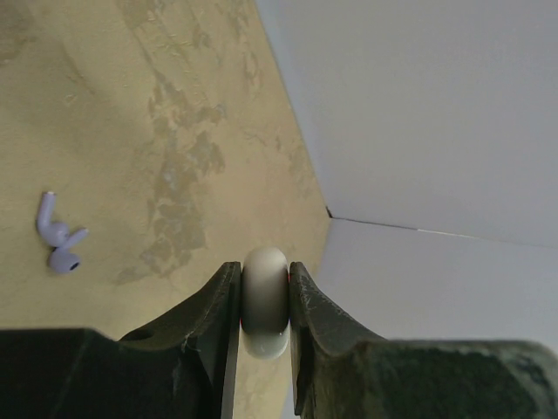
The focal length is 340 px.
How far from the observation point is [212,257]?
0.38m

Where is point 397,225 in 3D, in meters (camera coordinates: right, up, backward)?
(0.288, -0.033, -0.858)

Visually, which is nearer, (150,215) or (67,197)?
(67,197)

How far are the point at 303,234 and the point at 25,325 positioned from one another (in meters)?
0.52

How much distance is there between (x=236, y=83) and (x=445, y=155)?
395 mm

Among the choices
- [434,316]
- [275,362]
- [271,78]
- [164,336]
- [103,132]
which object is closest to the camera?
[164,336]

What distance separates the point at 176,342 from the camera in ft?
0.22

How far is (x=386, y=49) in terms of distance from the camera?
438 millimetres

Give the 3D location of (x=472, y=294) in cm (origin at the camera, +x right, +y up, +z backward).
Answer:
(41.8, -18.2, -74.4)

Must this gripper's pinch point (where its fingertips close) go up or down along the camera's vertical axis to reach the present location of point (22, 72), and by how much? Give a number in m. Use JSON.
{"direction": "up", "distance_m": 0.100}

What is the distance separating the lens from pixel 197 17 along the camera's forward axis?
0.30m

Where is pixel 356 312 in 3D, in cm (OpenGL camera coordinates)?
(16.9, -23.0, -78.4)

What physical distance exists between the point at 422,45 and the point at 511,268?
0.58 m

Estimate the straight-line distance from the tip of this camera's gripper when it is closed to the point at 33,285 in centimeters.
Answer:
15.1

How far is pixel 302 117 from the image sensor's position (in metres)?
0.58

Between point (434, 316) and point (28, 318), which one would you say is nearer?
point (28, 318)

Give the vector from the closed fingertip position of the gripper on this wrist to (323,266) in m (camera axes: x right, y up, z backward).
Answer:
(0.108, -0.112, -0.711)

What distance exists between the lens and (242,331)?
0.438 ft

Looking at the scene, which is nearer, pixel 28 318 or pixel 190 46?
pixel 28 318

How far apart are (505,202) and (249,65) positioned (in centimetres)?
55.3

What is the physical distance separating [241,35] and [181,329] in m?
0.37

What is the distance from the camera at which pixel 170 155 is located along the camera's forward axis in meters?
0.29

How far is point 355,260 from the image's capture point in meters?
0.85

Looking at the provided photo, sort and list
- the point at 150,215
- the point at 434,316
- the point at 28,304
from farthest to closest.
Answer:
the point at 434,316
the point at 150,215
the point at 28,304

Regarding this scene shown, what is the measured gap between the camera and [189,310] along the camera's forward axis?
0.09 meters

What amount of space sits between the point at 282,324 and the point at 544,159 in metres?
0.58

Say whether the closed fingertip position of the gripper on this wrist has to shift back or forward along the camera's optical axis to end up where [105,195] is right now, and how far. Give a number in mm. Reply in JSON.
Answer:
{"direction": "forward", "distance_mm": 91}
